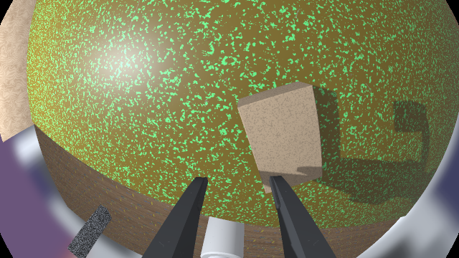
- Give the up/down error between the gripper's forward axis and the box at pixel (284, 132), measured in the wrist camera view. [m]
= 0.028 up
- From the camera's perspective on the wrist, up or down to point at the spot at pixel (168, 1)?
= up
- Still short of the spot at pixel (168, 1) after the jaws advance 0.08 meters straight ahead?
= nope
- How much should the hand move in the plane perpendicular to the gripper's axis to point right at the spot at pixel (273, 129)? [m]
= 0.026 to the right and 0.031 up
- Would the gripper still be short of the box after advancing 0.008 meters in the direction it points?
= yep
